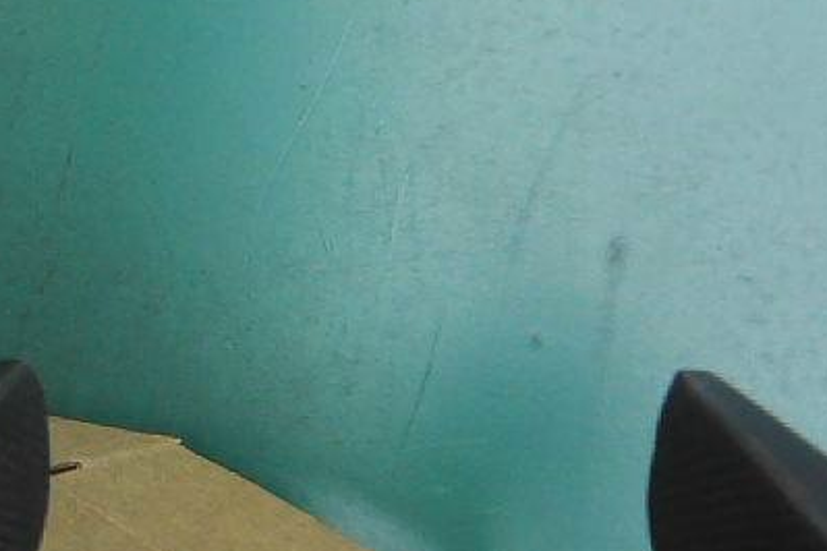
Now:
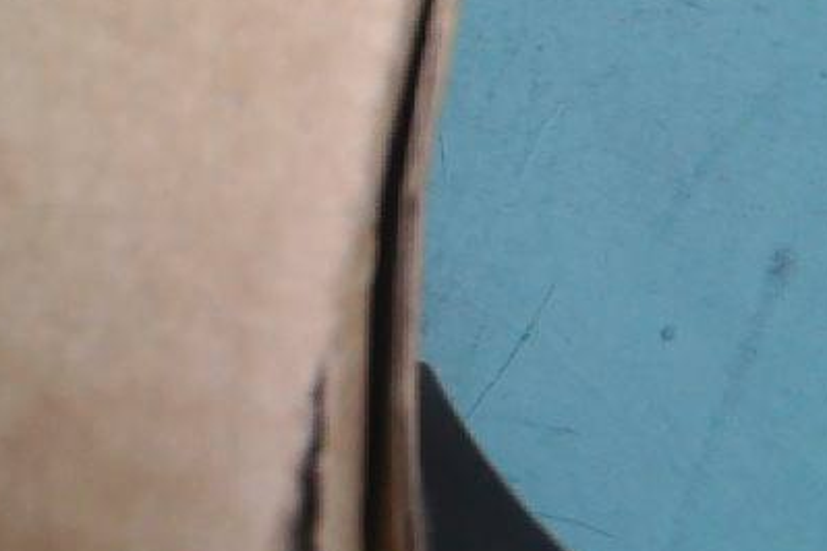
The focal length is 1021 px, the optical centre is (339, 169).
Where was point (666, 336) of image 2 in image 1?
[536, 341]
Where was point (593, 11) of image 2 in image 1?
[413, 84]
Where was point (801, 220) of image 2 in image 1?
[625, 208]
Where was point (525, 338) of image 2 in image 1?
[425, 378]
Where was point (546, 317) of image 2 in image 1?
[437, 356]
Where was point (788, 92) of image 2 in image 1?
[590, 99]
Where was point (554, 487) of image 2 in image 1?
[476, 490]
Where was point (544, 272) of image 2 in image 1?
[427, 319]
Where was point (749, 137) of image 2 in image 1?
[566, 150]
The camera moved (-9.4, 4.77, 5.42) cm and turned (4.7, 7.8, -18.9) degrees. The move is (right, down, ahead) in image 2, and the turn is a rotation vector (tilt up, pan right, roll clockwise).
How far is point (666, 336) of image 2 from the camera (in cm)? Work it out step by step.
Match in image 1: (536, 341)
Lens distortion: small
With the camera's turn undone = (536, 341) rotated by (-4.7, -7.8, 18.9) degrees = (319, 457)
Shift in x = 319 - 666 = -347 px
Pixels from centre = 319 - 339 = -20 px
Depth = (focal length * move right - pixels from centre * move ahead) / shift = (1021 * (-9.4) - (-20) * 5.42) / (-347) = (-9597.4 - (-108.4)) / (-347) = -9489 / (-347) = 27.3 cm
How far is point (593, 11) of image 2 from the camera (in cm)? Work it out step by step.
Match in image 1: (413, 84)
Lens distortion: small
With the camera's turn undone = (413, 84) rotated by (-4.7, -7.8, 18.9) degrees = (286, 172)
Shift in x = 286 - 593 = -307 px
Pixels from centre = 286 - 339 = -53 px
Depth = (focal length * move right - pixels from centre * move ahead) / shift = (1021 * (-9.4) - (-53) * 5.42) / (-307) = (-9597.4 - (-287.26)) / (-307) = -9310.14 / (-307) = 30.3 cm
